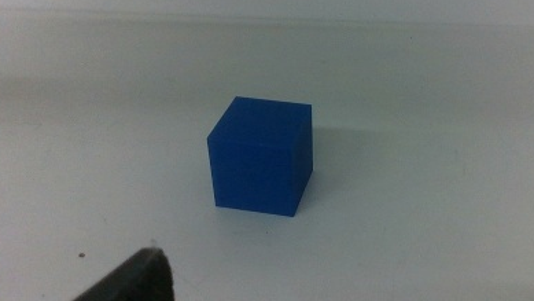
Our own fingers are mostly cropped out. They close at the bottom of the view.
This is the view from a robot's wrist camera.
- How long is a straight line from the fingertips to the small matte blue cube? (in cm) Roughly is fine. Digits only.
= 24
